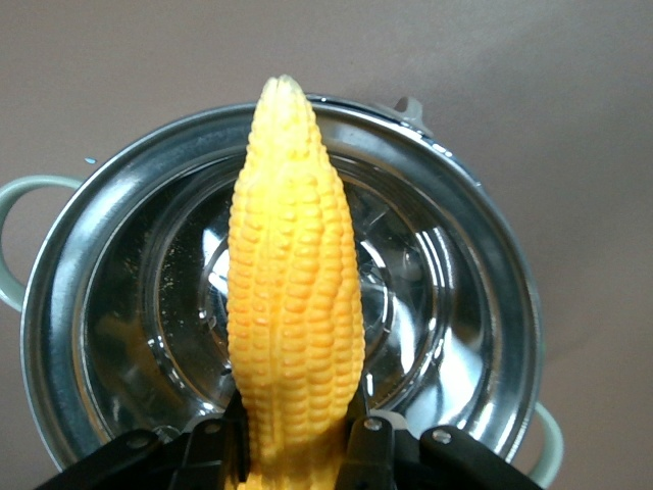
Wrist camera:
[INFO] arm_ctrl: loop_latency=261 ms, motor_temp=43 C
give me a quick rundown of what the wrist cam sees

The gripper is holding a yellow ear of corn upright in the frame. Behind it is a shiny round metal pot with a lid or glassy interior and pale green handles. It all sits on a plain brownish-grey surface.

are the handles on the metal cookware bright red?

No, they're pale green.

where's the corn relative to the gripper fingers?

The corn is between the two black gripper fingers.

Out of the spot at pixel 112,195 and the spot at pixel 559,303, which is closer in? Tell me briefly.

Looks like the spot at pixel 112,195.

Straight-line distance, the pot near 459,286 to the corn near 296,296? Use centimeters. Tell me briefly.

10.4 cm

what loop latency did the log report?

The log reported a loop latency of 261 ms.

